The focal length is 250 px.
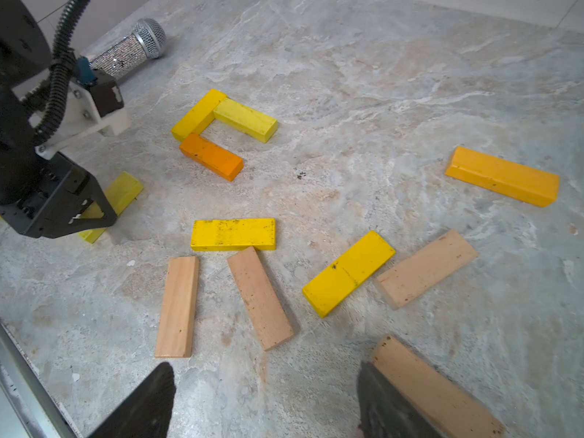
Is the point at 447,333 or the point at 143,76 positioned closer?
the point at 447,333

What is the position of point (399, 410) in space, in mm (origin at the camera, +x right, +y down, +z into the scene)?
(29, 50, 70)

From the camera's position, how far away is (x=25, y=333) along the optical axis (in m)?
0.220

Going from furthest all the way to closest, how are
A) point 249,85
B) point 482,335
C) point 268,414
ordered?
point 249,85
point 482,335
point 268,414

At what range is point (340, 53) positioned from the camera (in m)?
0.417

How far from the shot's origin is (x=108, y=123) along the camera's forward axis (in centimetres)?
21.4

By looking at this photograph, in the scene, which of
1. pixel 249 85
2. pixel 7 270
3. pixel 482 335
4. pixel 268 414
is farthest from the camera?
pixel 249 85

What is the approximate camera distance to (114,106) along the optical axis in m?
0.211

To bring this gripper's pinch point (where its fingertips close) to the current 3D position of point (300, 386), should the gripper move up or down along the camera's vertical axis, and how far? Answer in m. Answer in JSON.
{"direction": "down", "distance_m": 0.077}

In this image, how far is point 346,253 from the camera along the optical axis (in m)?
0.243

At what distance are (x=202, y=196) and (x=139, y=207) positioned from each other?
0.265ft

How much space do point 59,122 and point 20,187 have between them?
0.228 ft

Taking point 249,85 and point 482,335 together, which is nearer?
point 482,335

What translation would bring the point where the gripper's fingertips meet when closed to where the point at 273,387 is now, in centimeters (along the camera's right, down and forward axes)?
(-0.5, 7.9, 11.2)

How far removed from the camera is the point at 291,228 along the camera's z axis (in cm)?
27.4

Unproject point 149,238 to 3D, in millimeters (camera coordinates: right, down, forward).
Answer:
(-168, 22, 270)

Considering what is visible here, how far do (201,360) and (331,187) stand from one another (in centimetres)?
22.0

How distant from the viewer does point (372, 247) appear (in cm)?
24.6

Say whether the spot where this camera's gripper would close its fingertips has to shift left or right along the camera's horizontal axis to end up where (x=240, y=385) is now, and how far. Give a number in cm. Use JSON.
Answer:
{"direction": "left", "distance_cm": 3.4}

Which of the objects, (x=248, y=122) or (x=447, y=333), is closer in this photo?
(x=447, y=333)

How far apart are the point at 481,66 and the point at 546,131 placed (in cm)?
12.1

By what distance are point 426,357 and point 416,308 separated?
3.8 cm

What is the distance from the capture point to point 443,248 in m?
0.247

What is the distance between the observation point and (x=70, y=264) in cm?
25.5

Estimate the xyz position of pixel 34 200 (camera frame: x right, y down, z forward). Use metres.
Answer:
(-0.209, -0.015, 0.175)

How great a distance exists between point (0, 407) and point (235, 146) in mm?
353

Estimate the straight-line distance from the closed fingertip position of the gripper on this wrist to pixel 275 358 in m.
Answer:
0.137
